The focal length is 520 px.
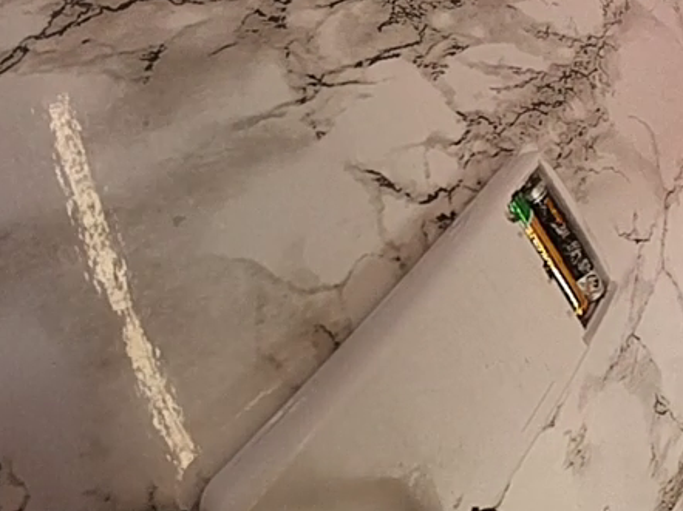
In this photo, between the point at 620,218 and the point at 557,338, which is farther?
the point at 620,218

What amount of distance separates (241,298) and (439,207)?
60 mm

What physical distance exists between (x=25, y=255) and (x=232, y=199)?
0.150 feet

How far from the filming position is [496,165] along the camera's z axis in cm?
15.2

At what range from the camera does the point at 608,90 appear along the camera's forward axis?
0.642ft

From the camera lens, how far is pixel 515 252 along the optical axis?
0.455 ft

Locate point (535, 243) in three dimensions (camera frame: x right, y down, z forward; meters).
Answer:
(0.056, -0.004, 0.145)

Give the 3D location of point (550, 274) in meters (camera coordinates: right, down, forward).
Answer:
(0.061, 0.005, 0.145)

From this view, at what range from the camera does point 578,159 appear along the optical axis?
0.174 metres

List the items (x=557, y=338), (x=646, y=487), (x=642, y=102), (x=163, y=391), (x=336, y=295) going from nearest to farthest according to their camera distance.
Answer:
1. (x=163, y=391)
2. (x=336, y=295)
3. (x=557, y=338)
4. (x=646, y=487)
5. (x=642, y=102)

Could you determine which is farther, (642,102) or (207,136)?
(642,102)

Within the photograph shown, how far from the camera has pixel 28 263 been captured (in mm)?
90

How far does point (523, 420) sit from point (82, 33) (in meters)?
0.146

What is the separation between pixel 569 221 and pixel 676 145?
0.119 m

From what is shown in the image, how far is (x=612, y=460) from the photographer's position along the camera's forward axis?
0.529ft

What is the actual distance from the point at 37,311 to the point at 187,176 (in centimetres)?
4.2

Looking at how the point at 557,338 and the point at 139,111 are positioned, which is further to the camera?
the point at 557,338

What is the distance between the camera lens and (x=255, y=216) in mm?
114

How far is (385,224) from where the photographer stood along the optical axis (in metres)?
0.129

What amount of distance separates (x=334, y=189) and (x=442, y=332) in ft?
0.139

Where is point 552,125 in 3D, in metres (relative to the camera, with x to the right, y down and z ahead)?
(0.074, -0.046, 0.170)

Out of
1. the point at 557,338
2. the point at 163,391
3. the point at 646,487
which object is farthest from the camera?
the point at 646,487

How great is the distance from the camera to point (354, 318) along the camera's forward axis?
121 mm
